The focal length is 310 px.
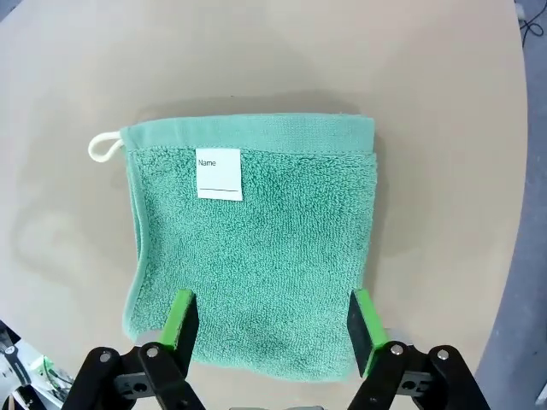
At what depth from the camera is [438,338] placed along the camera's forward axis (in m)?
0.19

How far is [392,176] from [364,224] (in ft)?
0.12

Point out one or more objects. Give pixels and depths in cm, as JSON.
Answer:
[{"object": "mint towel", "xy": [256, 256], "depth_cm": 18.7}]

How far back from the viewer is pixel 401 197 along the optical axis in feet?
0.57

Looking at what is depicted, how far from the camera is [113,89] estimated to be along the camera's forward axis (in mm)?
222

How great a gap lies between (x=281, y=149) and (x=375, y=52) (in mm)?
82

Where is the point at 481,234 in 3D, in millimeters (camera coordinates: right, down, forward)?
(128, 14, 162)

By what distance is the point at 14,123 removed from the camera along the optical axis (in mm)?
290

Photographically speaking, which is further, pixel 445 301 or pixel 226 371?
pixel 226 371

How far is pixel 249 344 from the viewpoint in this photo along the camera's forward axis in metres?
0.20

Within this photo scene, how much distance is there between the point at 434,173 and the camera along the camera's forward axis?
16.5 centimetres

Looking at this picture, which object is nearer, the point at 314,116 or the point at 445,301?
the point at 314,116

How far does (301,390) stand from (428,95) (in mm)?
244

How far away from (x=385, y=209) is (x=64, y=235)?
1.059 ft

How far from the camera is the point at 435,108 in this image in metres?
0.15

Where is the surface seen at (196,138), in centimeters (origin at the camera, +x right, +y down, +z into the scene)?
(-4.8, -4.4, 18.1)

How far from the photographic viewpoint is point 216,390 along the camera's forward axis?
26.8cm

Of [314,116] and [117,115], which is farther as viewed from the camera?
[117,115]
